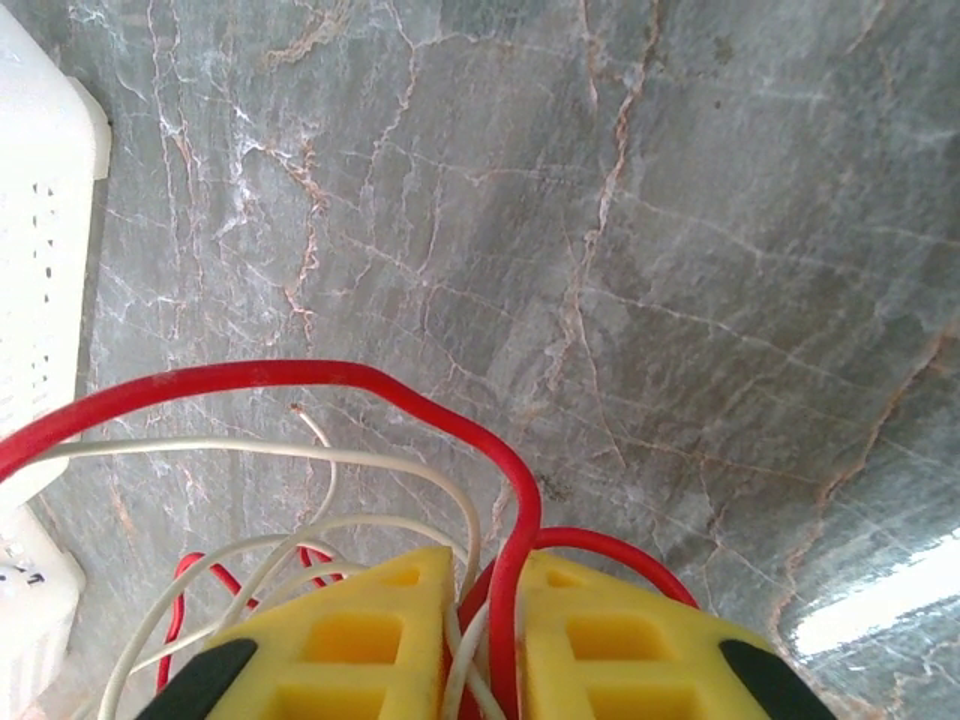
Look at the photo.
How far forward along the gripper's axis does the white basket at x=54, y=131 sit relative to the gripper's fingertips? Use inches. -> 3.5 inches
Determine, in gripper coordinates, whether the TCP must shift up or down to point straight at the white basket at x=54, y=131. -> Up
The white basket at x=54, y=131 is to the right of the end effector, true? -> No
